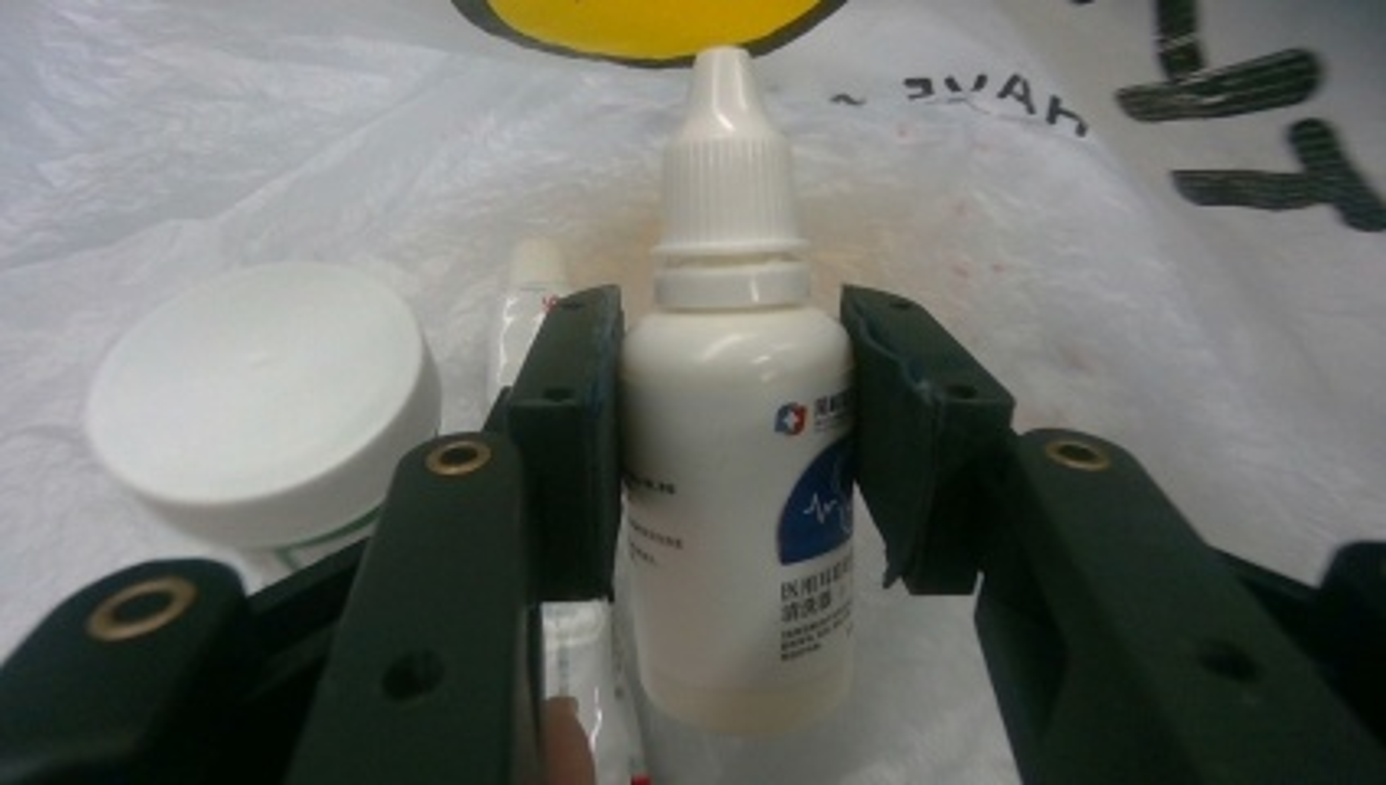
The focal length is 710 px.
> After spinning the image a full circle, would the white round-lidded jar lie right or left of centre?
left
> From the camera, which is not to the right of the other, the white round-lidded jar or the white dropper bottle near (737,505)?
the white round-lidded jar
